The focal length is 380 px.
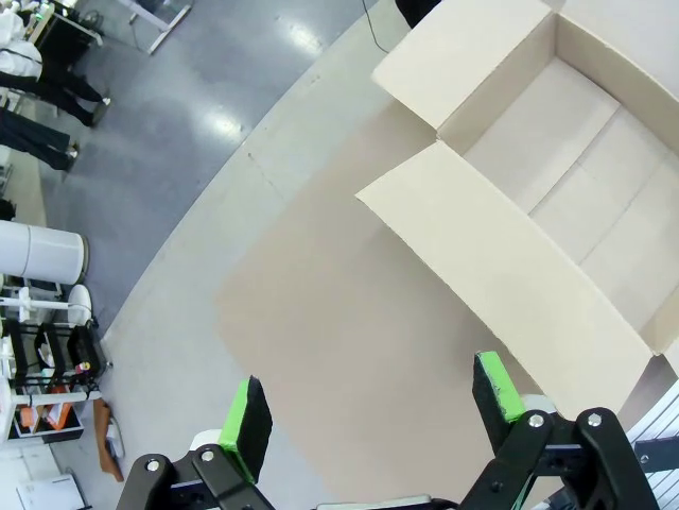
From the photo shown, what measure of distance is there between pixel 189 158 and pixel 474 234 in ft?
6.659

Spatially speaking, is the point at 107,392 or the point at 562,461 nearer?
the point at 562,461

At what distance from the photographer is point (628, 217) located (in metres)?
0.398

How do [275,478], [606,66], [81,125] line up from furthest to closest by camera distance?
[81,125], [275,478], [606,66]

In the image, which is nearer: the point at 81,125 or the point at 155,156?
the point at 155,156

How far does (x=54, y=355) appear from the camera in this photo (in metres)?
1.851

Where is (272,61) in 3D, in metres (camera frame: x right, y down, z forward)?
(-0.354, -1.077, 1.880)

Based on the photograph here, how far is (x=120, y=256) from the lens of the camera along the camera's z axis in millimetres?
2240

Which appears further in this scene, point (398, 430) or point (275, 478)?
point (275, 478)

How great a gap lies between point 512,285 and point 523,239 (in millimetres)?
57

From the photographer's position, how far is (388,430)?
1.662 feet

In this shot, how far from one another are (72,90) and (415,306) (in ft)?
10.983

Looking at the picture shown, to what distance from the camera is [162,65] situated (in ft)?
7.788

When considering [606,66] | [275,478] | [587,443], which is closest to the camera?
[587,443]

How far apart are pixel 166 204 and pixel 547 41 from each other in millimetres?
2114

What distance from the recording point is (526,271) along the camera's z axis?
347mm

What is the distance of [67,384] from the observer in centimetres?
199.6

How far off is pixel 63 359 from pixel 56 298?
0.943 metres

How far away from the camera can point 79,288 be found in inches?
93.97

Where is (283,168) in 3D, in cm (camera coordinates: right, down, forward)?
(-24.7, -42.0, 172.6)

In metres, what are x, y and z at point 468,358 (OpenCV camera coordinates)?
(0.172, 0.129, 0.474)

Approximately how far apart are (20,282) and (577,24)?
3478 mm

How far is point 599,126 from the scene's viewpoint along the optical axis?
1.386 ft
